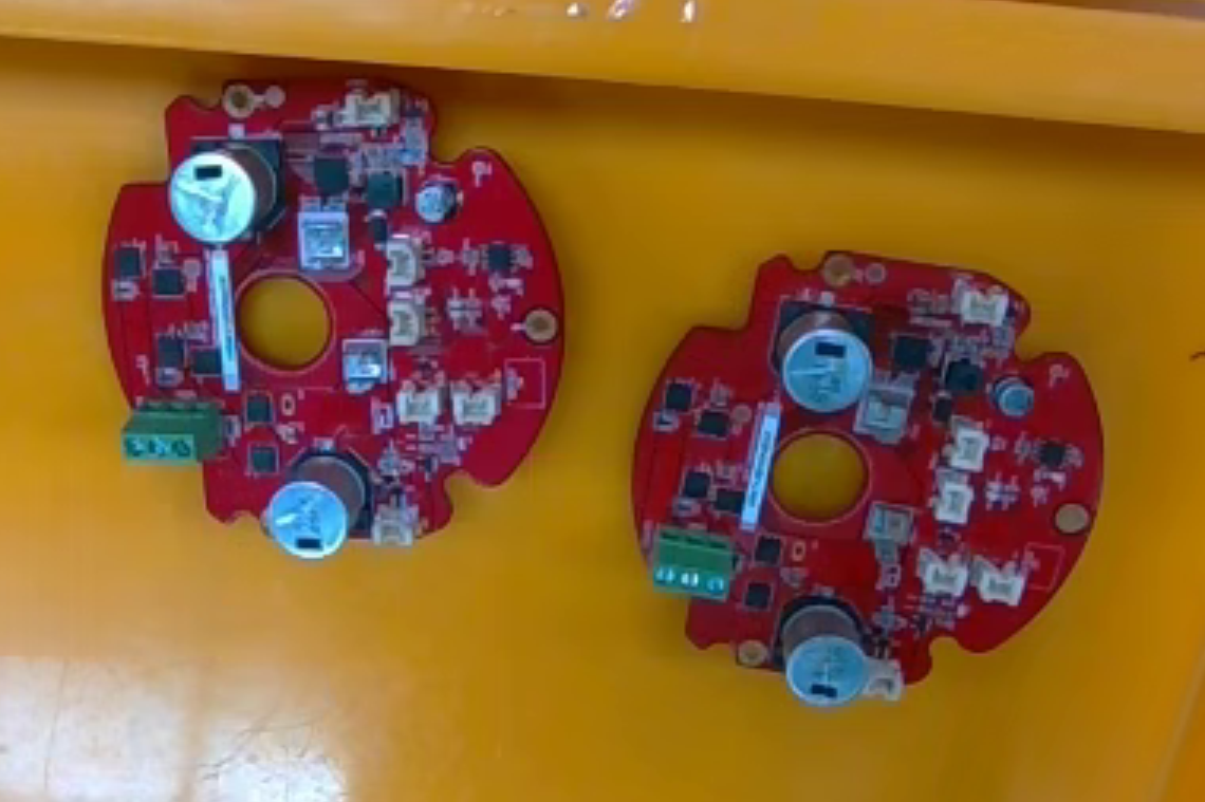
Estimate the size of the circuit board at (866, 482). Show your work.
Physical size ~ 9.3 cm
Edge pixels: (635, 449), (1097, 515)
Size in pixels = sqrt((1097 - 635)**2 + (515 - 449)**2) = 467 px
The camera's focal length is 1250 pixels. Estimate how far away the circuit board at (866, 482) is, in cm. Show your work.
Depth = focal length * physical size / size in pixels = 1250 * 9.3 / 467 = 24.9 cm
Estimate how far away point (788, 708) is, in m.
0.282
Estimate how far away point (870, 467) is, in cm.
25.1
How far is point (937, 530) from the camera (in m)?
0.252
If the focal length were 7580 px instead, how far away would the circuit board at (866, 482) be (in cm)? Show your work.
Depth = focal length * physical size / size in pixels = 7580 * 9.3 / 467 = 151.0 cm
